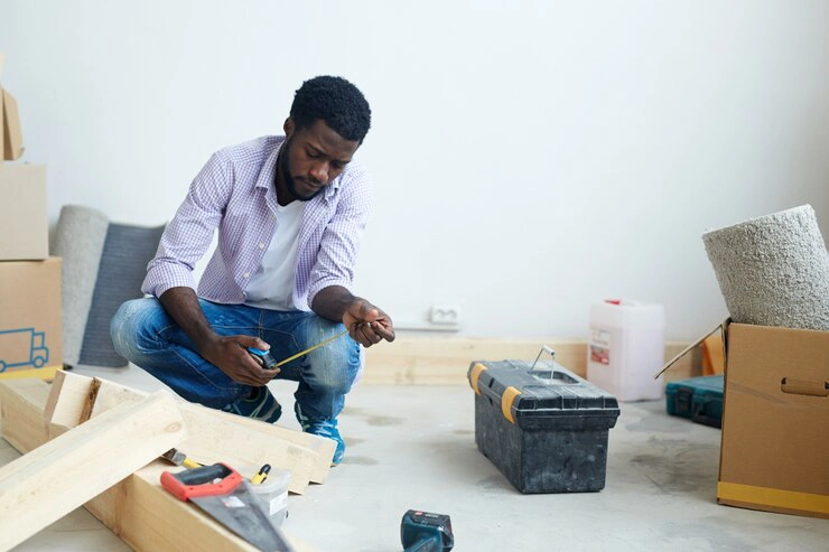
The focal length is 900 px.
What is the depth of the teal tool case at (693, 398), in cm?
307.4
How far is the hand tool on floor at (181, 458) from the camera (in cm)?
183.5
